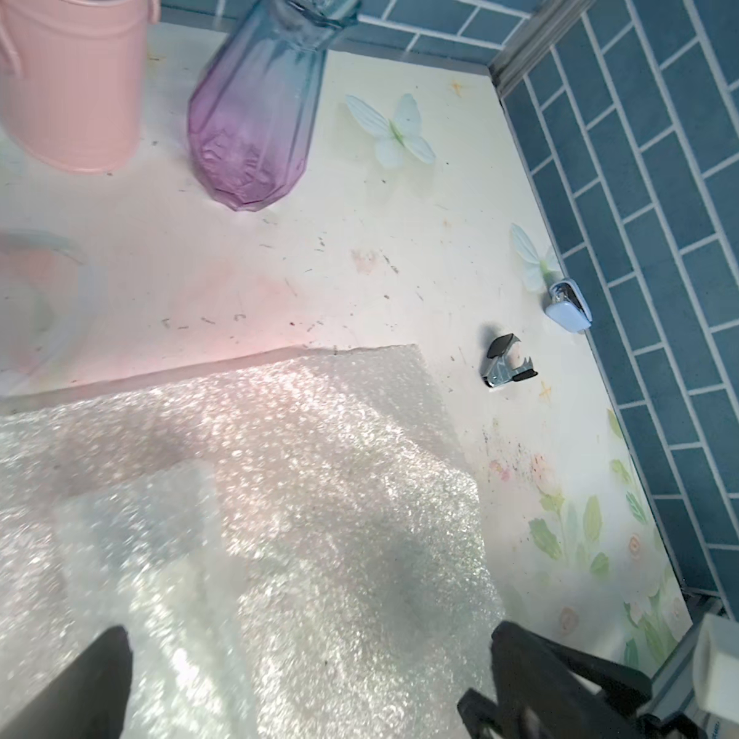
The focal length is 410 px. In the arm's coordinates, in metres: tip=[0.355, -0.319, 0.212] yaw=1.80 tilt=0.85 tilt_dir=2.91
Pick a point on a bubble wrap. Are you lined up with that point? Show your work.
Bubble wrap: at (339, 606)
Spot straight below the gripper: (172, 556)
Error right in the image ≈ 0.121 m
Error up in the image ≈ -0.037 m
Image right, in the arm's axes = (cos(yaw), sin(yaw)) = (cos(1.80), sin(1.80)) = (-0.227, 0.974)
Image up, in the arm's axes = (-sin(yaw), cos(yaw)) = (-0.974, -0.227)
Move = error right · image right + error up · image up = 0.121 · (-0.227, 0.974) + (-0.037) · (-0.974, -0.227) = (0.009, 0.126) m
New position = tip + move = (0.355, -0.319) + (0.009, 0.126) = (0.364, -0.193) m
Length of the move = √(0.009² + 0.126²) = 0.126 m
Lined up (within 0.02 m)? 0.126 ≥ 0.02, so no
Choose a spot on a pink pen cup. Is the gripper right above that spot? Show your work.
Pink pen cup: at (68, 50)
Spot straight below the gripper: (172, 556)
Error right in the image ≈ -0.086 m
Error up in the image ≈ 0.238 m
Image right, in the arm's axes = (cos(yaw), sin(yaw)) = (cos(1.80), sin(1.80)) = (-0.227, 0.974)
Image up, in the arm's axes = (-sin(yaw), cos(yaw)) = (-0.974, -0.227)
Move = error right · image right + error up · image up = -0.086 · (-0.227, 0.974) + 0.238 · (-0.974, -0.227) = (-0.212, -0.138) m
New position = tip + move = (0.355, -0.319) + (-0.212, -0.138) = (0.143, -0.457) m
Length of the move = √((-0.212)² + (-0.138)²) = 0.253 m
Lined up (within 0.02 m)? 0.253 ≥ 0.02, so no
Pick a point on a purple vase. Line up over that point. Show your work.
Purple vase: at (252, 103)
Spot straight below the gripper: (172, 556)
Error right in the image ≈ 0.014 m
Error up in the image ≈ 0.264 m
Image right, in the arm's axes = (cos(yaw), sin(yaw)) = (cos(1.80), sin(1.80)) = (-0.227, 0.974)
Image up, in the arm's axes = (-sin(yaw), cos(yaw)) = (-0.974, -0.227)
Move = error right · image right + error up · image up = 0.014 · (-0.227, 0.974) + 0.264 · (-0.974, -0.227) = (-0.260, -0.046) m
New position = tip + move = (0.355, -0.319) + (-0.260, -0.046) = (0.095, -0.365) m
Length of the move = √((-0.260)² + (-0.046)²) = 0.264 m
Lined up already (within 0.02 m)? 0.264 ≥ 0.02, so no
